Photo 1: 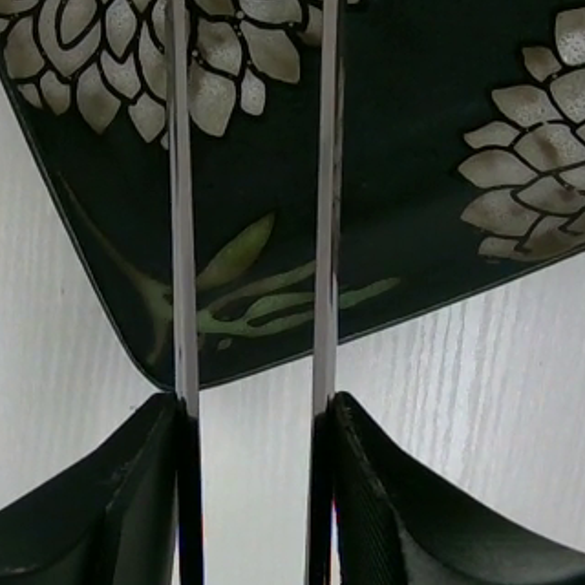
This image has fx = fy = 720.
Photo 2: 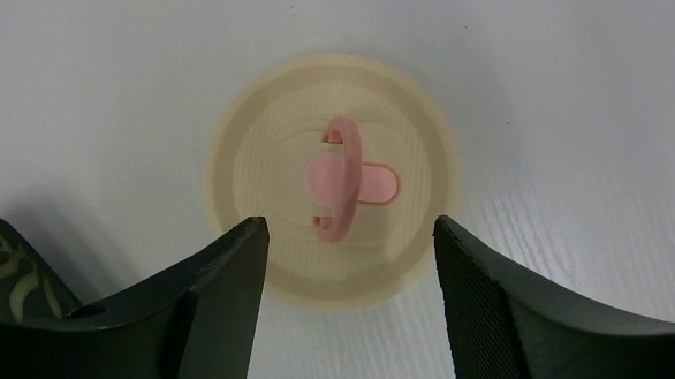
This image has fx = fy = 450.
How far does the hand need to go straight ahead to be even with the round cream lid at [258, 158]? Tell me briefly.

Still 0.053 meters.

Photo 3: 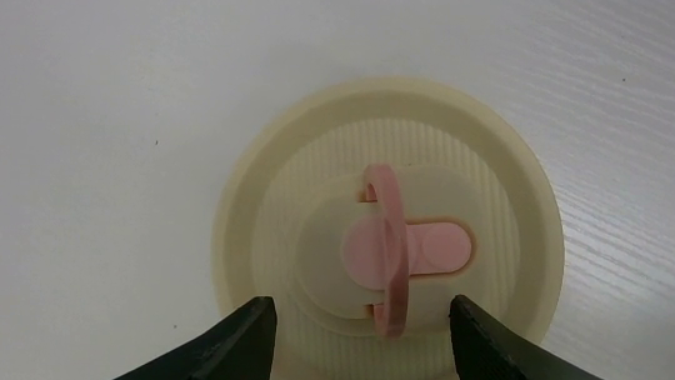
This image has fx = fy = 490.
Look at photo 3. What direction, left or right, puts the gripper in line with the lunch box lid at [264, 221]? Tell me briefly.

It's left for the lunch box lid at [264, 221].

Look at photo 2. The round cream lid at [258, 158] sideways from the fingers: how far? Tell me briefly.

My estimate is 0.040 meters to the left.

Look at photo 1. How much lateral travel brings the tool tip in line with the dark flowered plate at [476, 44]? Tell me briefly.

0.067 meters to the right or so.

